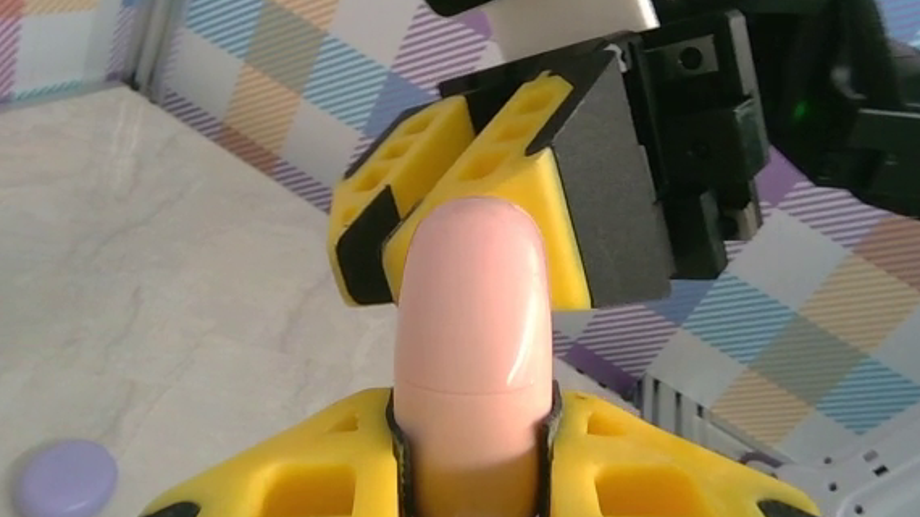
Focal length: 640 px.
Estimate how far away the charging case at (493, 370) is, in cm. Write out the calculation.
Real span ≈ 2.0 cm
Endpoints: (394, 370), (552, 370)
Apparent span = 552 - 394 = 158 px
Depth = focal length * real span / apparent span = 640 * 2.0 / 158 = 8.1 cm
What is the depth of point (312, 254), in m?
0.656
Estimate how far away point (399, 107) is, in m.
0.747
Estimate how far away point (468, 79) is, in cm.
19.7
